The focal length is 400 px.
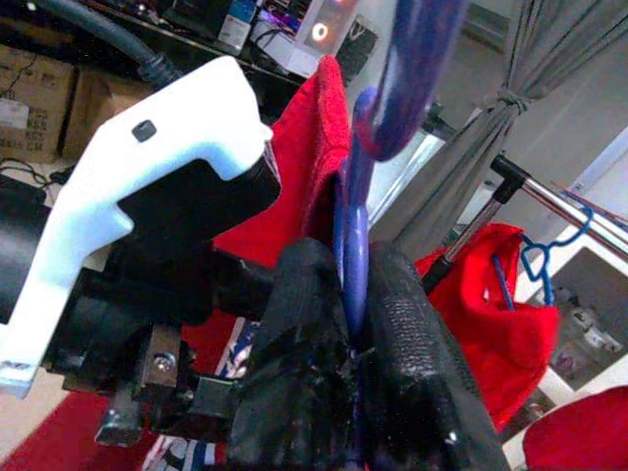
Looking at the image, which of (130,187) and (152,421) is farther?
(152,421)

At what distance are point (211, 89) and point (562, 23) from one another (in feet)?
4.19

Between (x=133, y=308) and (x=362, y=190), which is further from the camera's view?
(x=133, y=308)

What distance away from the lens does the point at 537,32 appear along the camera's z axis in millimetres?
1092

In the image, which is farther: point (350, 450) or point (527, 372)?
point (527, 372)

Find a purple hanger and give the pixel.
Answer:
(355, 205)

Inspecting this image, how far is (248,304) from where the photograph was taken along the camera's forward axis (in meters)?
0.17

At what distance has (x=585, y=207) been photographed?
0.51 metres

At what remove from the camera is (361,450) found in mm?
65

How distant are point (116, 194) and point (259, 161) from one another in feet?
0.11

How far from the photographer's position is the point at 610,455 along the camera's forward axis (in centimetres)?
55.9

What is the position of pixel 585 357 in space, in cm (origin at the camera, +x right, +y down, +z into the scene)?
(69.2, 33.3, 99.9)

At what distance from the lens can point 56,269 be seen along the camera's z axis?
10.0 centimetres

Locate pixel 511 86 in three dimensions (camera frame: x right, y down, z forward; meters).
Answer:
(0.612, -0.432, 1.217)

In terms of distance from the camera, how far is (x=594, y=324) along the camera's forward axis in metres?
0.99

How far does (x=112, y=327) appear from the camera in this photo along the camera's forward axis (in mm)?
122

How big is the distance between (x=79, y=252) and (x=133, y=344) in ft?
0.14

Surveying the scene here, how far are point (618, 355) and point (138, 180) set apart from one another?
1.21 m
